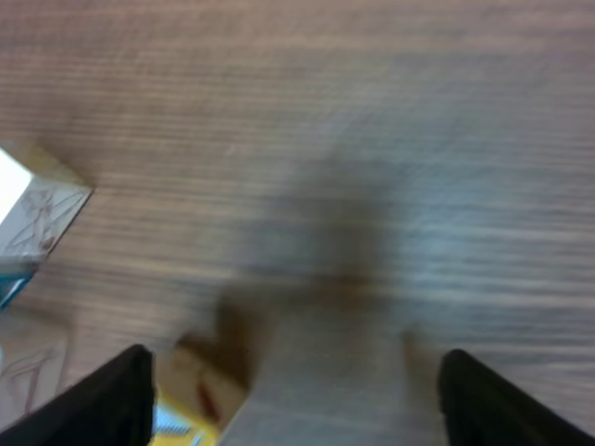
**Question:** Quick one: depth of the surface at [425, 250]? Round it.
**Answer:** The surface at [425, 250] has a depth from the camera of 13 centimeters.

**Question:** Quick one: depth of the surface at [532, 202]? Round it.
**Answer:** The surface at [532, 202] has a depth from the camera of 13 centimeters.

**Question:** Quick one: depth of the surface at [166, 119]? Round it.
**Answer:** The surface at [166, 119] has a depth from the camera of 15 centimeters.

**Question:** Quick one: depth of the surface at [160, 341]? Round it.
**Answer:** The surface at [160, 341] has a depth from the camera of 14 centimeters.

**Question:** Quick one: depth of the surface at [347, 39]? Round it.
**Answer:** The surface at [347, 39] has a depth from the camera of 14 centimeters.

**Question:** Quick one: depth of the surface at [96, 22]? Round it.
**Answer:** The surface at [96, 22] has a depth from the camera of 15 centimeters.

